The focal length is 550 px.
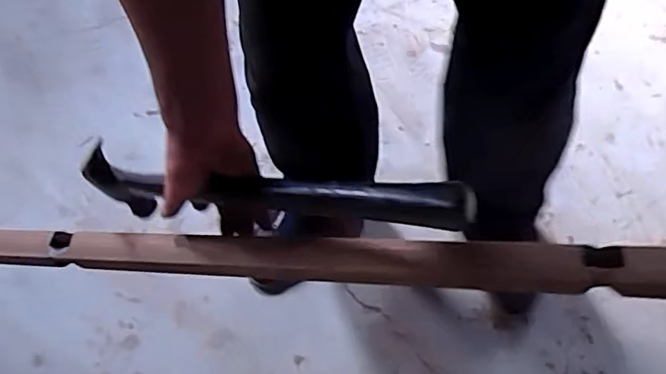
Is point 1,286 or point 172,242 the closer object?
point 172,242

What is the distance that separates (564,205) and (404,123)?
1.135 feet

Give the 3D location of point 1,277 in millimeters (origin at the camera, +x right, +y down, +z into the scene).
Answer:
(-597, 163, 982)

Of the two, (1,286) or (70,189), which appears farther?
(70,189)

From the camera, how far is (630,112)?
119.5cm

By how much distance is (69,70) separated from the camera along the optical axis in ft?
4.152

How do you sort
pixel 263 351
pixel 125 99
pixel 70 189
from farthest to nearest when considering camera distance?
pixel 125 99
pixel 70 189
pixel 263 351

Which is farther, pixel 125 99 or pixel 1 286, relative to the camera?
pixel 125 99

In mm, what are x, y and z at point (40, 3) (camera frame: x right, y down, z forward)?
(-731, -457, 1339)

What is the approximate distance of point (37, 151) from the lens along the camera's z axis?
3.785 feet

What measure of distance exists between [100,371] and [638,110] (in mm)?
1173

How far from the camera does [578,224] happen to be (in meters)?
1.071

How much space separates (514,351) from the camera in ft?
3.123

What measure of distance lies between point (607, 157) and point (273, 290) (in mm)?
722

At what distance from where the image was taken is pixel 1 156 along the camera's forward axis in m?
1.145

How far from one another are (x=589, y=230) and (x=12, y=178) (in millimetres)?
1144

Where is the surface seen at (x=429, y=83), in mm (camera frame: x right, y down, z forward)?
(211, -228, 1210)

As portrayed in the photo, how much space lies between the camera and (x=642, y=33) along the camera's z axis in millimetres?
1272

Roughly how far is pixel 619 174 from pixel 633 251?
0.767m

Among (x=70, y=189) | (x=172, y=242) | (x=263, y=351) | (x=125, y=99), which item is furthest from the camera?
(x=125, y=99)

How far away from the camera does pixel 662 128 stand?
117.7 centimetres

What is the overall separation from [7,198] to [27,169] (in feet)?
0.252

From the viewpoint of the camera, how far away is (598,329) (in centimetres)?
95.5
